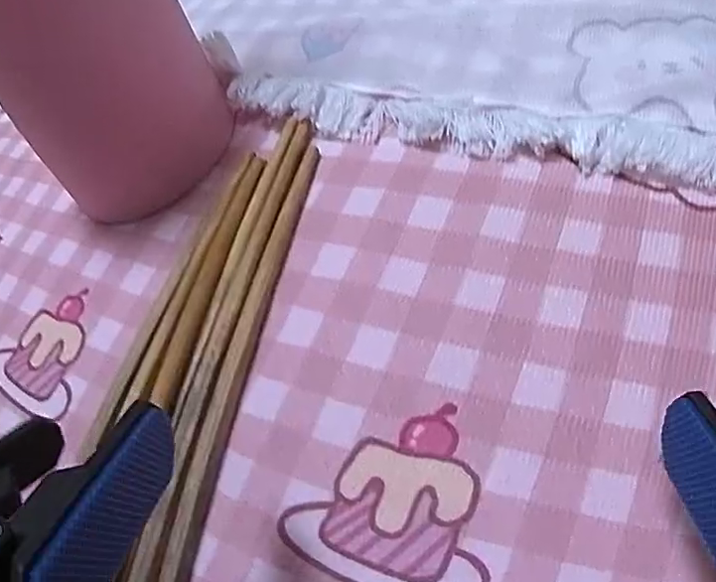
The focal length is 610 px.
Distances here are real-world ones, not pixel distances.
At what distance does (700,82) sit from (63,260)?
0.258 m

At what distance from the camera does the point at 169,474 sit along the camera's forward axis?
0.116 m

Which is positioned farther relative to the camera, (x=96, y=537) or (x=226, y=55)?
(x=226, y=55)

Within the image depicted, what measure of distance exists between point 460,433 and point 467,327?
3.1cm

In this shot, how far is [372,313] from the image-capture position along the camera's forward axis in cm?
18.0

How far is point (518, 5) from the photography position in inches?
9.40

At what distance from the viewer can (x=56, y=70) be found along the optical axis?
0.576ft

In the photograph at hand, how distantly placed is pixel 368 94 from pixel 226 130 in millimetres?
61

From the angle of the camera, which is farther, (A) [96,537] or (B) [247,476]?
(B) [247,476]

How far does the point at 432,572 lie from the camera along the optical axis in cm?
13.6

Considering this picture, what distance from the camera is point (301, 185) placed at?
21.3 centimetres

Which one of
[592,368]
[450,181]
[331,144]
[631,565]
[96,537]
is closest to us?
[96,537]

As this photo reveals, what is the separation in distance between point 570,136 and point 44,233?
8.70 inches

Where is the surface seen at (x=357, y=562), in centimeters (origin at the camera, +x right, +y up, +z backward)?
(-0.1, -6.8, -14.2)

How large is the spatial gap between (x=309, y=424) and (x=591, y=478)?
0.249 ft

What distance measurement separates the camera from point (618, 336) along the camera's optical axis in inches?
6.04

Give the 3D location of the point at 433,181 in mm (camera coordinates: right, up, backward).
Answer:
(25, 37, -201)

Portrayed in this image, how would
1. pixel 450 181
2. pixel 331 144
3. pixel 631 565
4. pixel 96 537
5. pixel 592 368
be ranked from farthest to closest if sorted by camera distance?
1. pixel 331 144
2. pixel 450 181
3. pixel 592 368
4. pixel 631 565
5. pixel 96 537

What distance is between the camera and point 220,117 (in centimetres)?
23.8

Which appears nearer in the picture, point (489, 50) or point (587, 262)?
point (587, 262)

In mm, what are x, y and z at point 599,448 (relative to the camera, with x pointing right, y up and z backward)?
(58, -40, -140)

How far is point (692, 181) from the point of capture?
16.8 centimetres
